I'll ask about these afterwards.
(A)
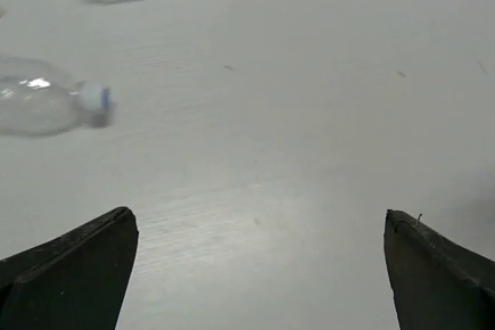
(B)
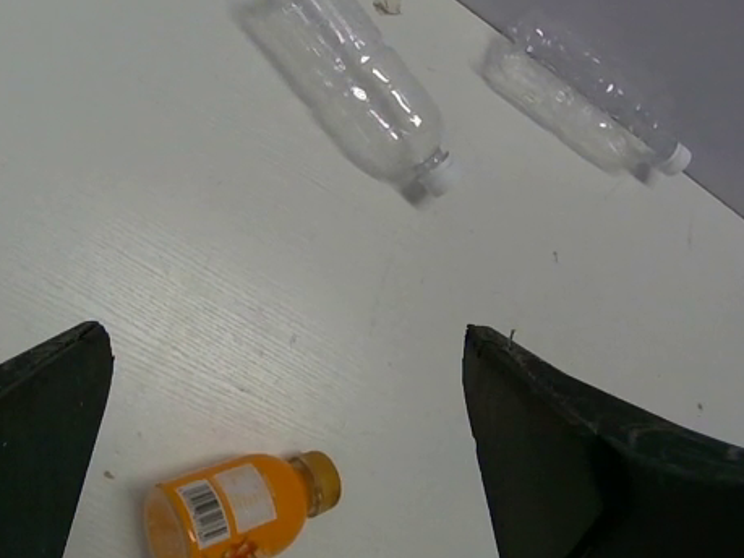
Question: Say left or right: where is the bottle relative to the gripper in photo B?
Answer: left

